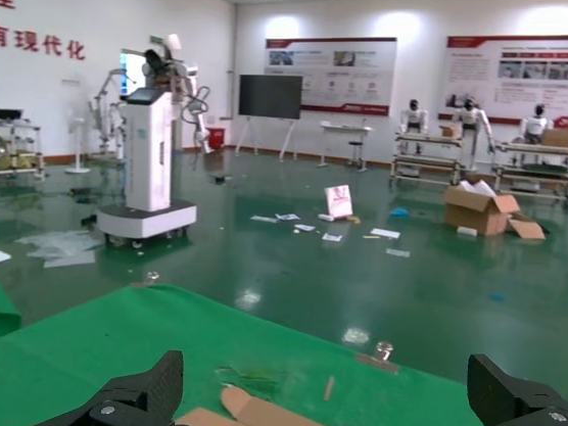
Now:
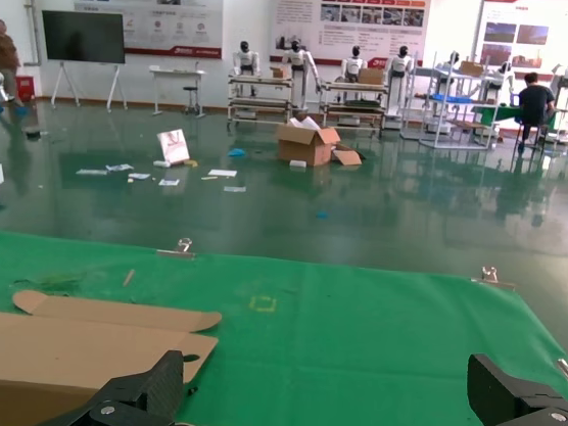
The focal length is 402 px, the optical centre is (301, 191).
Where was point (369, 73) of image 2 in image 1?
[556, 134]
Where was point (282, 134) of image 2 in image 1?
[451, 197]
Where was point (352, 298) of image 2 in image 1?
out of view
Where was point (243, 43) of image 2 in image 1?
[413, 101]
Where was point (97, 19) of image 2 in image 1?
[281, 81]
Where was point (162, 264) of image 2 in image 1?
[364, 375]
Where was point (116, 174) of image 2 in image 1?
[284, 223]
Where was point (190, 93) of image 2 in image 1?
[355, 148]
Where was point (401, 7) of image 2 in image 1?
out of view
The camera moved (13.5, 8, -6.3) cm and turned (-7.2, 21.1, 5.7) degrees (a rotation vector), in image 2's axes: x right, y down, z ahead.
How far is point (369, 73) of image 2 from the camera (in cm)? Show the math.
Match in image 1: (556, 134)
Lens distortion: small
With the camera's turn undone = (556, 134) rotated by (7.2, -21.1, -5.7) degrees = (377, 77)
Disparity in x = 377 - 369 = 8 px, too small to triangulate
Estimated depth ~ 644.8 cm
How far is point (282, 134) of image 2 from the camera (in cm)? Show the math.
Match in image 1: (451, 197)
Lens distortion: small
With the camera's turn undone = (451, 197) rotated by (7.2, -21.1, -5.7) degrees = (294, 140)
Disparity in x = 294 - 282 = 12 px
Pixels from centre = 294 - 301 = -7 px
Depth = (focal length * move right - pixels from centre * move ahead) / disparity = (402 * 13.5 - (-7) * (-6.3)) / 12 = (5427 - 44.1) / 12 = 5382.9 / 12 = 448.6 cm
